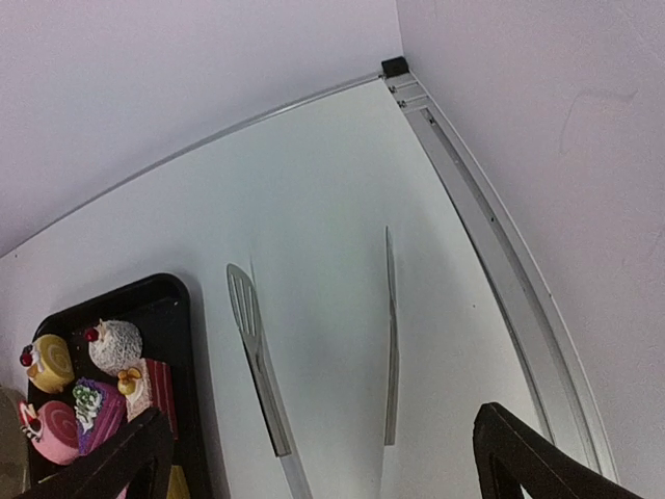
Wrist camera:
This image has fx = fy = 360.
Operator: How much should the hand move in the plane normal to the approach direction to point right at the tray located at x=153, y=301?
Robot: 16.2 cm to the left, then 9.6 cm down.
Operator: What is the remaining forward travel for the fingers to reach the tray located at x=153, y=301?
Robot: 20.1 cm.
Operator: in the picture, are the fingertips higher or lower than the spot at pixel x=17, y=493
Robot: Higher.
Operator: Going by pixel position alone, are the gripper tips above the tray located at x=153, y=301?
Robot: No.
